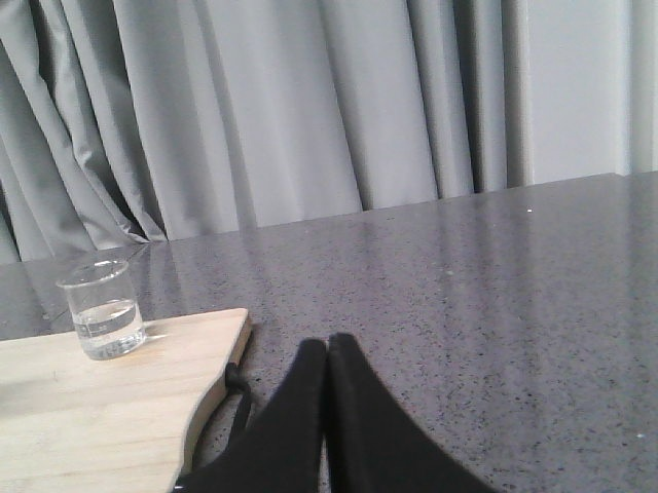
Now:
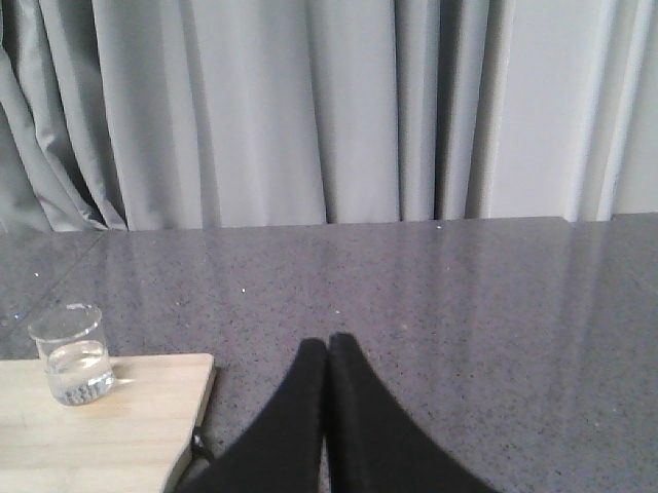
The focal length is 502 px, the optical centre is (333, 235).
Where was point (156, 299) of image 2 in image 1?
[193, 284]
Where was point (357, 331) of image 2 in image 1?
[398, 281]
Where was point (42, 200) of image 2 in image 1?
[85, 221]
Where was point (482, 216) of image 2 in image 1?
[526, 183]
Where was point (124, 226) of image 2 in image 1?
[164, 236]
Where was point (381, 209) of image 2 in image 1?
[417, 188]
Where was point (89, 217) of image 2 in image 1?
[130, 230]
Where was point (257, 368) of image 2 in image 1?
[295, 320]
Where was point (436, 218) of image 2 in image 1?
[477, 191]
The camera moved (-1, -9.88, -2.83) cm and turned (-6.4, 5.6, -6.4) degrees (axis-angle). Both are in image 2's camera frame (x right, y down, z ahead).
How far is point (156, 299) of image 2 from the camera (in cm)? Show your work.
Match in image 1: (193, 284)
Lens distortion: small
Without the rotation = (193, 284) rotated by (6.4, -5.6, 6.4) degrees = (137, 209)
Shift in y = 209 - 299 = -90 px
Pixels from centre = 209 - 235 = -26 px
Depth = (focal length * move down - pixels from centre * move ahead) / shift = (502 * (-9.88) - (-26) * (-2.83)) / (-90) = (-4959.76 - 73.58) / (-90) = -5033.34 / (-90) = 55.9 cm
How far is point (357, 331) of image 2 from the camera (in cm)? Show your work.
Match in image 1: (398, 281)
Lens distortion: small
Without the rotation = (398, 281) rotated by (6.4, -5.6, 6.4) degrees = (346, 229)
Shift in y = 229 - 331 = -102 px
Pixels from centre = 229 - 235 = -6 px
Depth = (focal length * move down - pixels from centre * move ahead) / shift = (502 * (-9.88) - (-6) * (-2.83)) / (-102) = (-4959.76 - 16.98) / (-102) = -4976.74 / (-102) = 48.8 cm
